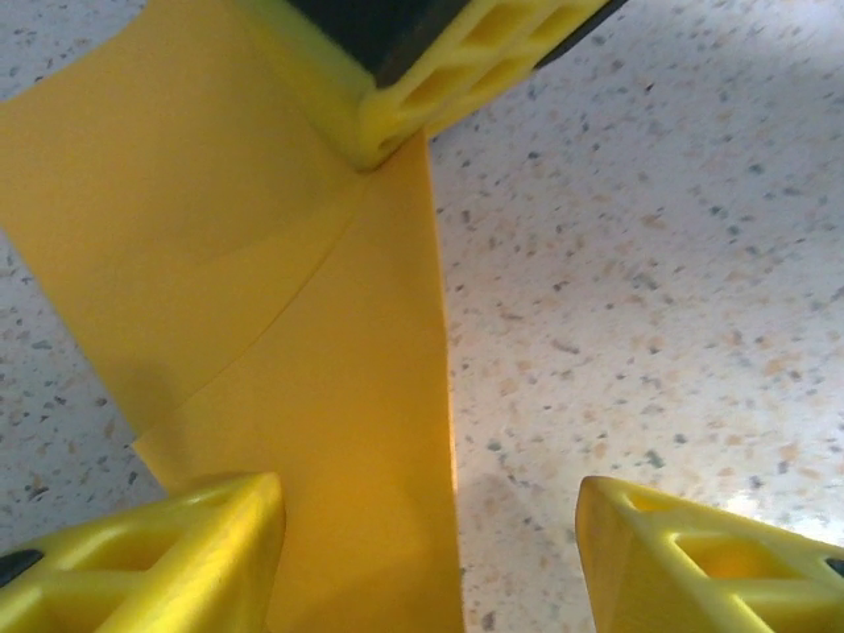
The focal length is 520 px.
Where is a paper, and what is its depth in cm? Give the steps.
Location: (244, 284)
Edges: (130, 422), (434, 239)
Span in the image = sqrt((434 - 130)^2 + (422 - 239)^2) = 355 px
Real span: about 8.0 cm
Depth = focal length * real span / span in the image = 520 * 8.0 / 355 = 11.7 cm
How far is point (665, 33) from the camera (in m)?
0.151
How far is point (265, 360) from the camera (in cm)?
11.5
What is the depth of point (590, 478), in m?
0.088
